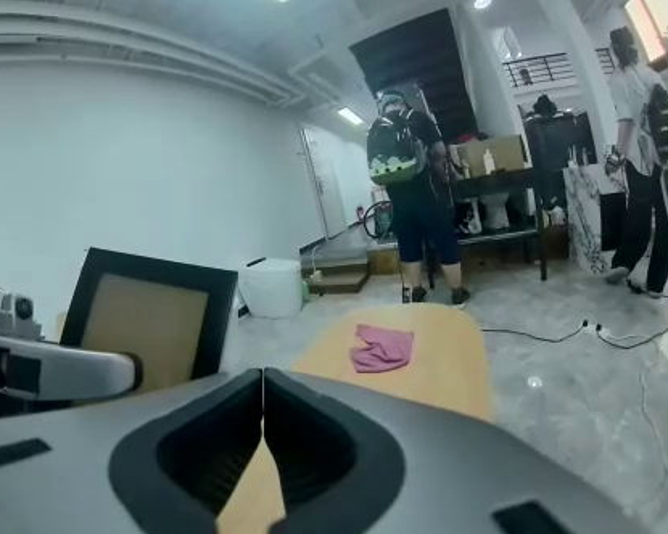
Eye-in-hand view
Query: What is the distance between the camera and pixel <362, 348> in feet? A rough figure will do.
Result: approximately 2 ft
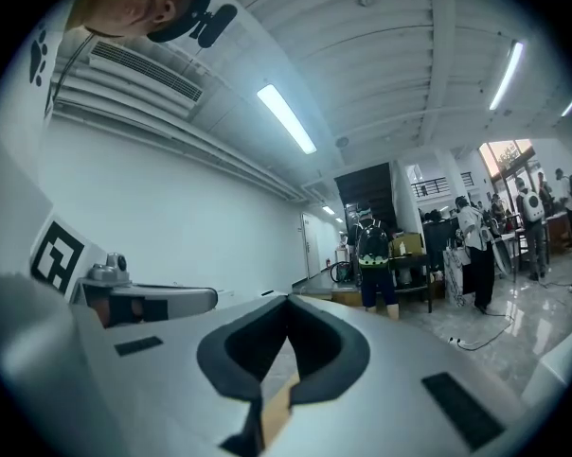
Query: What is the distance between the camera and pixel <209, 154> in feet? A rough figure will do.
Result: approximately 6 ft
